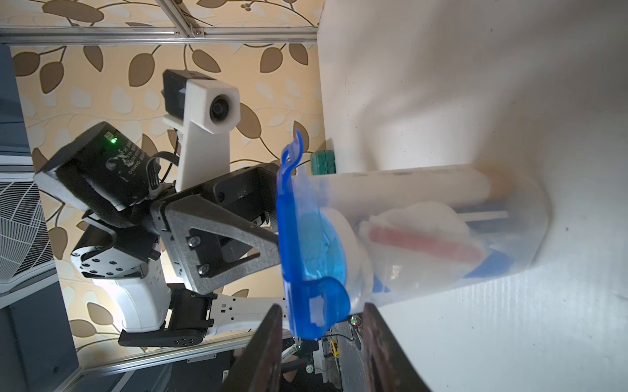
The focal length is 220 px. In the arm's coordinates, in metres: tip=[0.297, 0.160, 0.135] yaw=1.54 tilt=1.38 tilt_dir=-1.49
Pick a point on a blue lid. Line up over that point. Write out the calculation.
Blue lid: at (310, 248)
Going straight down, the gripper lands at: (564, 269)
Gap right in the image ≈ -0.020 m
Gap up in the image ≈ 0.019 m
Image right, in the arm's axes = (cos(yaw), sin(yaw)) = (cos(1.54), sin(1.54)) = (0.031, 1.000)
Image up, in the arm's axes = (-sin(yaw), cos(yaw)) = (-1.000, 0.031)
Move = gap right · image right + gap up · image up = -0.020 · (0.031, 1.000) + 0.019 · (-1.000, 0.031) = (-0.020, -0.019) m
New position = tip + move = (0.297, 0.160) + (-0.020, -0.019) = (0.277, 0.141) m
Distance to move = √((-0.020)² + (-0.019)²) = 0.028 m
Lined up to begin with (within 0.02 m)? 0.028 ≥ 0.02, so no
